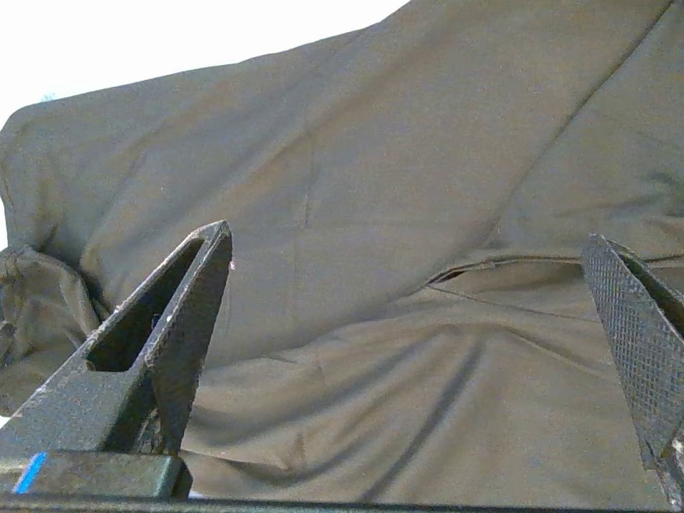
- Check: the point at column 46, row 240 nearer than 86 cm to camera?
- yes
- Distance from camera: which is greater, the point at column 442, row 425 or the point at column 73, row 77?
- the point at column 73, row 77
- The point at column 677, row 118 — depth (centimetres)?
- 18.9 cm
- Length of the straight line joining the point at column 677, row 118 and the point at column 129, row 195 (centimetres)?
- 37.5 cm
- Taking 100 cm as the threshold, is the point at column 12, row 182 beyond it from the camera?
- no
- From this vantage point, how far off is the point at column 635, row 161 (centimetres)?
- 19.7 cm
